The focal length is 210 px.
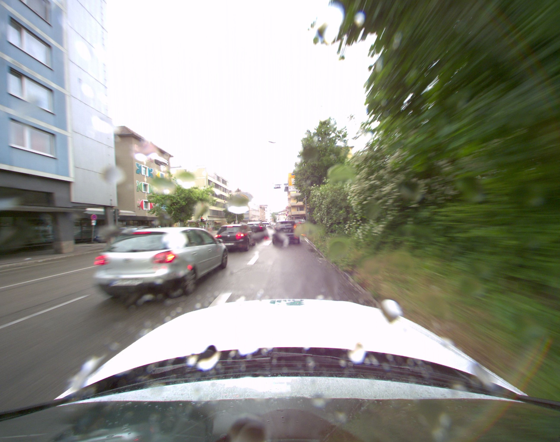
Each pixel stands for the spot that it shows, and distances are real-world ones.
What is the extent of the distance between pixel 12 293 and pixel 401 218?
9.35 meters

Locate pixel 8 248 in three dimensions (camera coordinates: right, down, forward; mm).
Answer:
(-17842, 1813, 13564)

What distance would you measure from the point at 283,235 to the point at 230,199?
215 feet

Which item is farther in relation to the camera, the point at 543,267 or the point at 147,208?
the point at 147,208

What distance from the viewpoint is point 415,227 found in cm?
447

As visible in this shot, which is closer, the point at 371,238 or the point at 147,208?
the point at 371,238

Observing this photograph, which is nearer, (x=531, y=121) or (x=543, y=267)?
(x=531, y=121)

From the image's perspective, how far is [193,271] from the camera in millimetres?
4528

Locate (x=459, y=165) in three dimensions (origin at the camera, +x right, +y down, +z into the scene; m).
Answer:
(1.69, -0.52, 2.02)

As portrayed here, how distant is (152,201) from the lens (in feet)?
94.8

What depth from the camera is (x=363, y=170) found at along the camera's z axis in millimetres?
5795

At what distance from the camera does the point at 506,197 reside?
221cm

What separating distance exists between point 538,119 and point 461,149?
529mm

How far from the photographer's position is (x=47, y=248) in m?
16.2

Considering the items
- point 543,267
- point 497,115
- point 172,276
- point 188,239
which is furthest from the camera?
point 188,239

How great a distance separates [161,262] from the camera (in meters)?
3.77

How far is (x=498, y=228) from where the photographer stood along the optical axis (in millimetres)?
2408

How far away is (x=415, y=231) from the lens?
4.49 metres

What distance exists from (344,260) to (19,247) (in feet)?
68.8

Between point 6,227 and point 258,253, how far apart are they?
1771cm

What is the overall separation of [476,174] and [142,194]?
39.8 m

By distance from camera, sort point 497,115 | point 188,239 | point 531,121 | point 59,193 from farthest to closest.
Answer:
point 59,193, point 188,239, point 497,115, point 531,121

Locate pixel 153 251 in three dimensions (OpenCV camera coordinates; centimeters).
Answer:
(-248, 61, 399)
